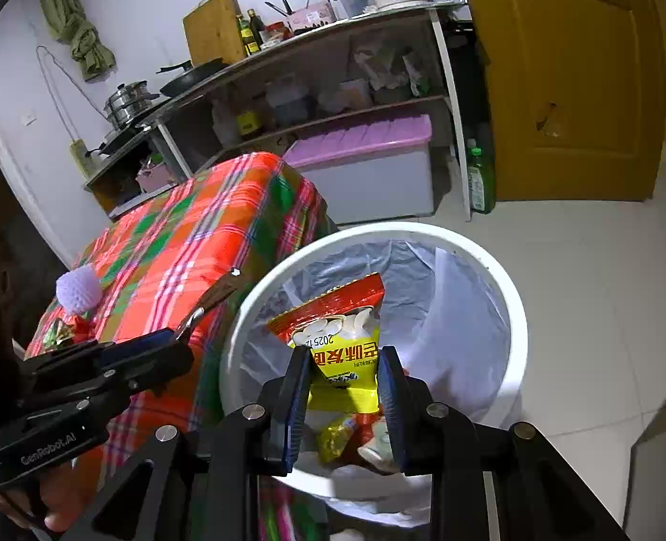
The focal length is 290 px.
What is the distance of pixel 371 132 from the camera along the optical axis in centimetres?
94.0

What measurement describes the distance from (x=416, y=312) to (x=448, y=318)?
0.227 ft

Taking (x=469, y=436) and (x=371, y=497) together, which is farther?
(x=371, y=497)

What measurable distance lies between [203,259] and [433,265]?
22.4cm

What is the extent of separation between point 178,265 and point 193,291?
0.189 ft

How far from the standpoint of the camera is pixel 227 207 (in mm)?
345

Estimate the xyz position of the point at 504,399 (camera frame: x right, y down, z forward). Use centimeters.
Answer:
(9.8, 7.3, 13.4)

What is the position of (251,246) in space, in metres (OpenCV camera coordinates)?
(-0.090, -0.027, 0.312)

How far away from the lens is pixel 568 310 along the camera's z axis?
1.925ft

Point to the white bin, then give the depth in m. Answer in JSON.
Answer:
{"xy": [510, 292], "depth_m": 0.183}

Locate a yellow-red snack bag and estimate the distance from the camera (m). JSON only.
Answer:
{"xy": [339, 340], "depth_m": 0.116}

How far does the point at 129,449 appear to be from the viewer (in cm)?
13.6

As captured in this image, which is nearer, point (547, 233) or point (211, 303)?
point (211, 303)

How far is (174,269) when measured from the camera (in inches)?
10.80

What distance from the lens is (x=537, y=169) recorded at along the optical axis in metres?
0.81

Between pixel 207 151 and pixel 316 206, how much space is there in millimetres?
949

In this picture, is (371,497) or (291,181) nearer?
(371,497)

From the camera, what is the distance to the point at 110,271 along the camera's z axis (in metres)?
0.38

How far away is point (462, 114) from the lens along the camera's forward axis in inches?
32.78
